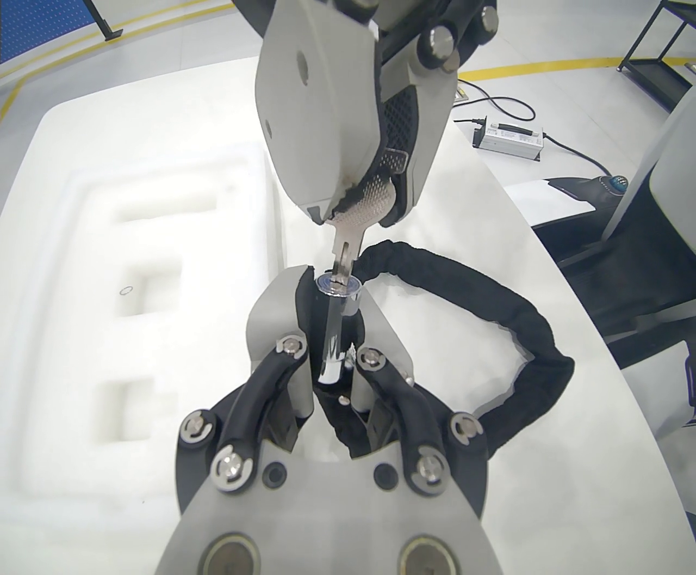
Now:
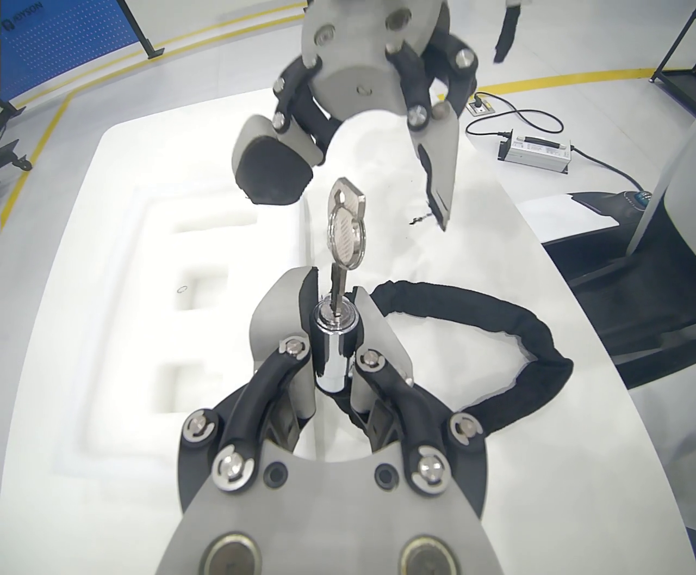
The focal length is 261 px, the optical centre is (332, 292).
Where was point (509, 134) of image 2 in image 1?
[483, 121]
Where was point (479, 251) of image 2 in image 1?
[468, 237]
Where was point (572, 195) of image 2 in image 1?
[548, 180]
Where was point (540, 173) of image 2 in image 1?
[514, 161]
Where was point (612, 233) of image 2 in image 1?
[589, 218]
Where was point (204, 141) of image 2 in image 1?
[157, 118]
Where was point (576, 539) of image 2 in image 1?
[583, 546]
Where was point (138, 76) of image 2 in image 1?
[94, 59]
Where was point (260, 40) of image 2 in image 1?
[226, 20]
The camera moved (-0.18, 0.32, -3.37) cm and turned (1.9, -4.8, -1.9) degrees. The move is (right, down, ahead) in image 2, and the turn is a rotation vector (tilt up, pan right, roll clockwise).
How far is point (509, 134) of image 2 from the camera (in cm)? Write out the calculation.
Match in image 1: (483, 121)
Lens distortion: too large to triangulate
Depth ≈ 112.2 cm
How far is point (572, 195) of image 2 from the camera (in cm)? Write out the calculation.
Match in image 1: (548, 180)
Lens distortion: too large to triangulate
Depth ≈ 60.7 cm
